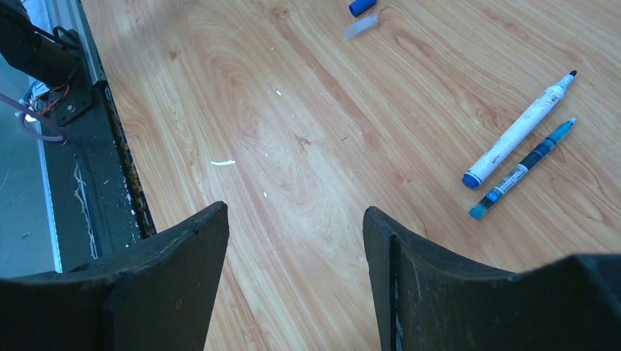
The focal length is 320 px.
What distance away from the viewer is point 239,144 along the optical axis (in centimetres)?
37.1

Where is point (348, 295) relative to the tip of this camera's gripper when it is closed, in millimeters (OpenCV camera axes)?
(43, 92, 132)

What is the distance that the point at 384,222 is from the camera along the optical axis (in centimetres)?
11.4

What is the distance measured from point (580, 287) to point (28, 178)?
0.627m

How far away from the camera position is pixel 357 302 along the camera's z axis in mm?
277

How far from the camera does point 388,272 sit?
0.101 metres

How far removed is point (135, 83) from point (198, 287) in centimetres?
45.6

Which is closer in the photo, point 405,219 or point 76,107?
point 405,219

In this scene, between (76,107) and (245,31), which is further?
(76,107)

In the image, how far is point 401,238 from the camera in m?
0.098

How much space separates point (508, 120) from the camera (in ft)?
0.937

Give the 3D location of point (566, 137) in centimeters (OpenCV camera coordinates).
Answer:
(22.2, -3.1, 26.7)

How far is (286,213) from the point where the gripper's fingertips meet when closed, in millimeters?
178

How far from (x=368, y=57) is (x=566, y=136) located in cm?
20.2

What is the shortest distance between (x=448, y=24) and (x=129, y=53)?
18.31 inches

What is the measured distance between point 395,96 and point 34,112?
56.5 centimetres

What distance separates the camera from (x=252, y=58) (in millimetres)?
408

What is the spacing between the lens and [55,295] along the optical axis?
47 millimetres

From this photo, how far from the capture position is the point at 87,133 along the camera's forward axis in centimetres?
46.2

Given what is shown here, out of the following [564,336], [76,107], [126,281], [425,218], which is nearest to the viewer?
[564,336]

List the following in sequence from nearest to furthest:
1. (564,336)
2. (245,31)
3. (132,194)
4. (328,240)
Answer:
(564,336), (328,240), (132,194), (245,31)

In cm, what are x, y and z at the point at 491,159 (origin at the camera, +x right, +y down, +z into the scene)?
(15.7, -1.2, 26.6)

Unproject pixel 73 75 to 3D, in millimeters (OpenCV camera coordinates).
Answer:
(-374, -157, 497)

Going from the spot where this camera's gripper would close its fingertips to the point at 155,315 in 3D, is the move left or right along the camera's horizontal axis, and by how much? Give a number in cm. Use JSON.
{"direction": "left", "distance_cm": 3.2}

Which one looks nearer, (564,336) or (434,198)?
(564,336)

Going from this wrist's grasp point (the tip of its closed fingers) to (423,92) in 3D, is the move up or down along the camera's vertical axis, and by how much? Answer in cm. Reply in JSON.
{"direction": "up", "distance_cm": 10.1}

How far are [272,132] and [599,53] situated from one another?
318mm
